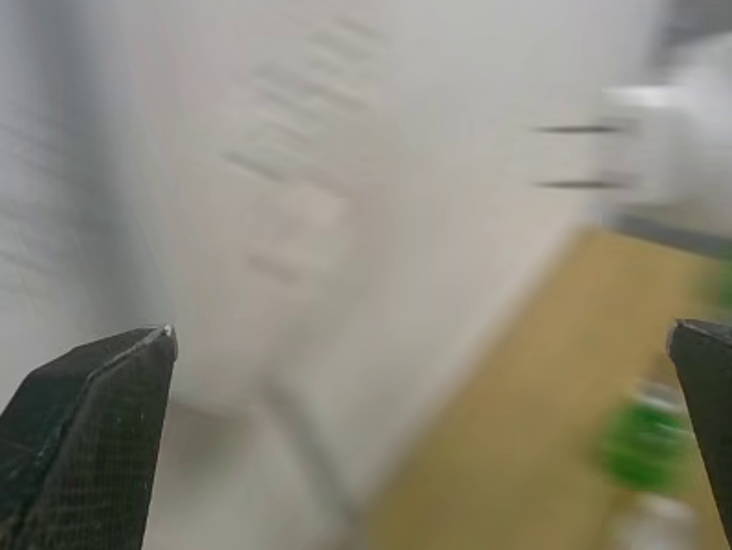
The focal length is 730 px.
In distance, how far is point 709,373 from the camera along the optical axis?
0.090m

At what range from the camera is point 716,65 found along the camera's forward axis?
0.143 metres

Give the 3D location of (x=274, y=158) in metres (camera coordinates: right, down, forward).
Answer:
(-0.021, -0.027, 0.166)

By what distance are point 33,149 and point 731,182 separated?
0.447 feet

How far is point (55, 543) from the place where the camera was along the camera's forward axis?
2.48 inches

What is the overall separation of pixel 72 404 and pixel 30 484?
0.034ft

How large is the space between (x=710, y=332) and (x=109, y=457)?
0.244 ft

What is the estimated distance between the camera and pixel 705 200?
15.0 centimetres

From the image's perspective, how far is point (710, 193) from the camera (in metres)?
0.149

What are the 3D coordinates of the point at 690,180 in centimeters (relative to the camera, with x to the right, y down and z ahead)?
(6.8, -2.0, 14.9)

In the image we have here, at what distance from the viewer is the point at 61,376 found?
75mm

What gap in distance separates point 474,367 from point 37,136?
1.167ft

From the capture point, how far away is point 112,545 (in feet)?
0.245

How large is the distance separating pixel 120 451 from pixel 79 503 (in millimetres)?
11

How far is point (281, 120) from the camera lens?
0.166 meters

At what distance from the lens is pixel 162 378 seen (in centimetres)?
9.5

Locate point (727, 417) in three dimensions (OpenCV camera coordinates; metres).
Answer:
(0.043, 0.017, 0.085)
